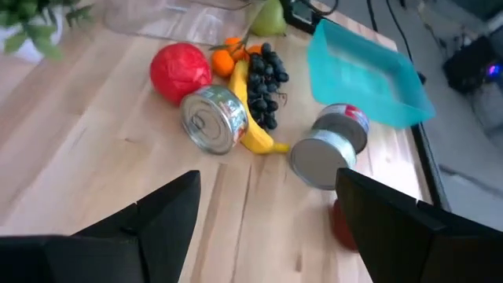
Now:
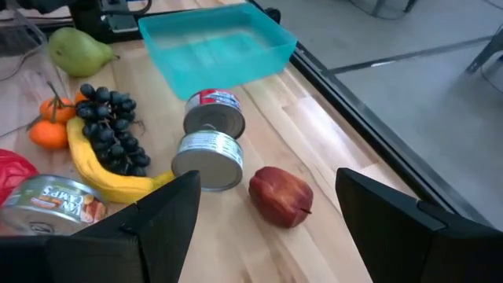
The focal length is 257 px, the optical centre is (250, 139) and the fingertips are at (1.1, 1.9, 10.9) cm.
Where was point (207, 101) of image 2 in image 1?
[351, 116]
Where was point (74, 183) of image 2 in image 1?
[242, 109]
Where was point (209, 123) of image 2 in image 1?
[336, 130]
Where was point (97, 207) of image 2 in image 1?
[242, 135]
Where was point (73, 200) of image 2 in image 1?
[238, 120]
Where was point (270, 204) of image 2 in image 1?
[342, 223]
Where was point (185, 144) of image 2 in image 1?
[321, 135]
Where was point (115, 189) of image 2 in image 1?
[250, 131]
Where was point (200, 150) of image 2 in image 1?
[331, 146]
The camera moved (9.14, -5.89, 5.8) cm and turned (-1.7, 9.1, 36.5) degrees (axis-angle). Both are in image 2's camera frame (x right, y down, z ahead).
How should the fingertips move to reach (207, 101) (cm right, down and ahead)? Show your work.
In image 1: (351, 116)
Lens distortion: small
With the camera's turn undone = (351, 116) rotated by (1.7, -9.1, -36.5) degrees = (275, 68)
Shift in x = 275 − 207 = 68 px
Pixels from centre = 275 − 250 = 25 px
Depth = (focal length × move right − pixels from centre × move ahead) / shift = (257 × 9.14 − 25 × 5.8) / 68 = (2348.98 − 145) / 68 = 2203.98 / 68 = 32.4 cm
Right of the camera = (x − centre x) × depth / focal length = (207 − 250) × 32.4 / 257 = -5.4 cm
Down from the camera = (y − centre y) × depth / focal length = (101 − 139) × 32.4 / 257 = -4.8 cm
From the fingertips = (right, down, depth) − fingertips = (-5.4, -4.8, 32.4) − (1.1, 1.9, 10.9) = (-6.5, -6.7, 21.5) cm
Between the fingers? no
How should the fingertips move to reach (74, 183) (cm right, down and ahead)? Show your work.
In image 1: (242, 109)
Lens distortion: small
With the camera's turn undone = (242, 109) rotated by (1.7, -9.1, -36.5) degrees = (184, 125)
Shift in x = 184 − 74 = 110 px
Pixels from centre = 184 − 250 = -66 px
Depth = (focal length × move right − pixels from centre × move ahead) / shift = (257 × 9.14 − (-66) × 5.8) / 110 = (2348.98 − (-382.8)) / 110 = 2731.78 / 110 = 24.8 cm
Right of the camera ≈ -17.2 cm
Down from the camera ≈ 4.3 cm
From the fingertips = (right, down, depth) − fingertips = (-17.2, 4.3, 24.8) − (1.1, 1.9, 10.9) = (-18.3, 2.4, 13.9) cm
Between the fingers? no
